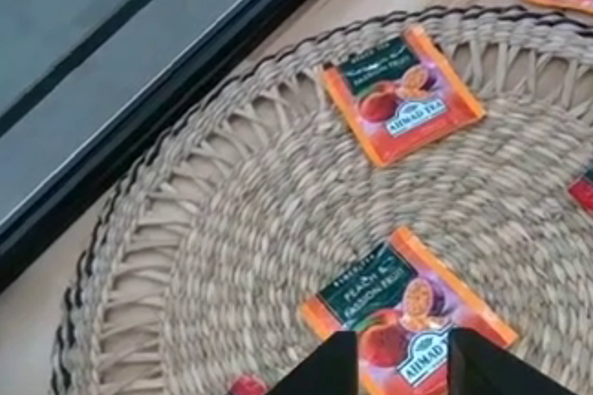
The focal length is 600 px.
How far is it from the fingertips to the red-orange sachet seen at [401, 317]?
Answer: approx. 15.5 centimetres
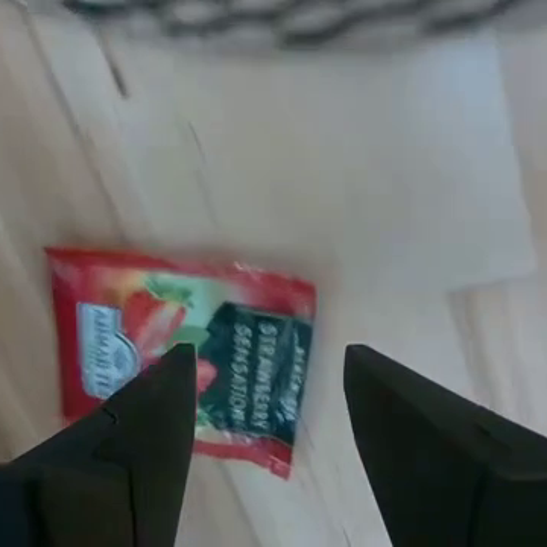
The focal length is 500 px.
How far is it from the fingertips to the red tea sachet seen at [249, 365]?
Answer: approx. 2.5 centimetres
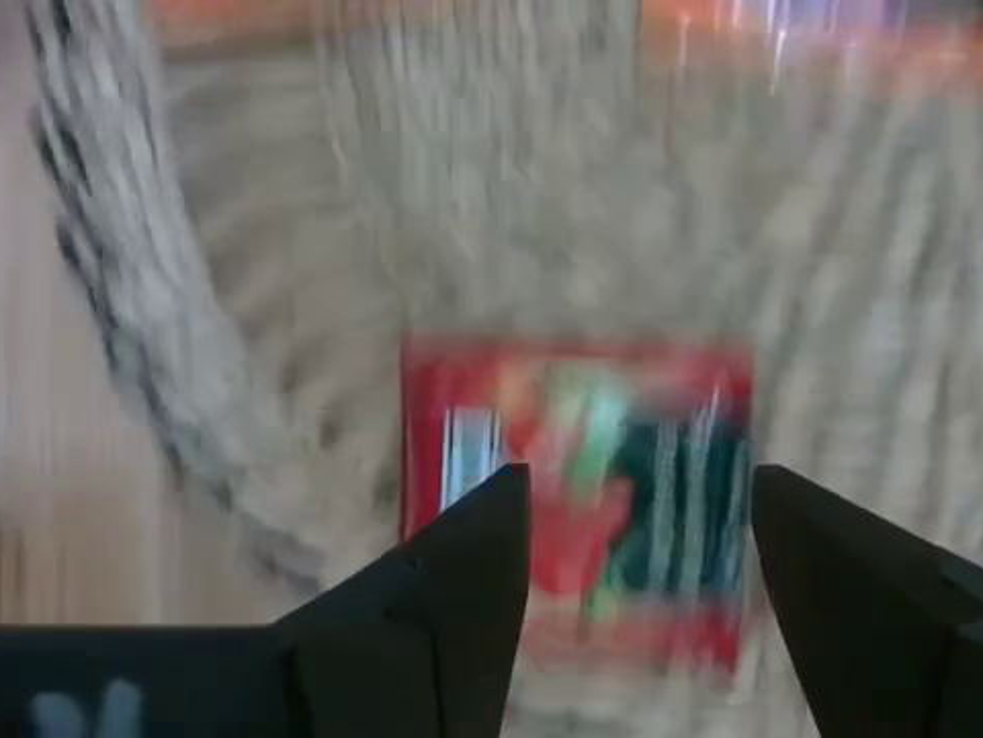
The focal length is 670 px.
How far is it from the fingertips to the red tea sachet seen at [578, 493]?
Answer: approx. 3.3 centimetres
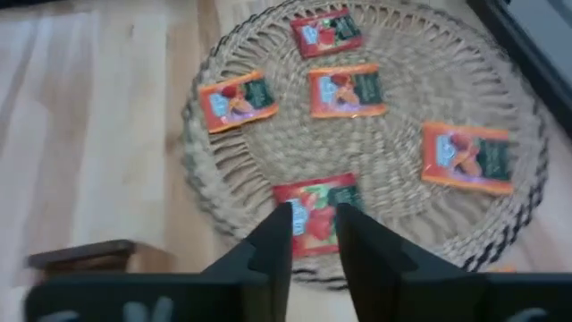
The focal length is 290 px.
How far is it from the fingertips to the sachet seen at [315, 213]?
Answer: approx. 14.4 centimetres
